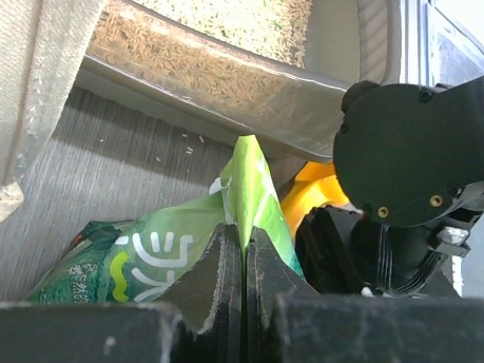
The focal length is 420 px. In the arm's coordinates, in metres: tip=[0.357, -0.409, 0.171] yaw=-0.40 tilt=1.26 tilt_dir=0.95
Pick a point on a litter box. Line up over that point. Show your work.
Litter box: pixel (286, 106)
Going straight down, the gripper lands at: (111, 271)
Error right in the picture ≈ 0.074 m
Error up in the picture ≈ 0.102 m
Picture right, in the arm's axes = (cos(yaw), sin(yaw)) = (cos(-0.40), sin(-0.40)) = (0.921, -0.389)
Picture up, in the arm's axes = (-sin(yaw), cos(yaw)) = (0.389, 0.921)
Move = error right × picture right + error up × picture up = 0.074 × (0.921, -0.389) + 0.102 × (0.389, 0.921) = (0.108, 0.065) m
New position = tip + move = (0.357, -0.409) + (0.108, 0.065) = (0.465, -0.344) m
Length of the move = √(0.108² + 0.065²) = 0.126 m
Lined up to begin with (within 0.02 m)? 0.126 ≥ 0.02, so no
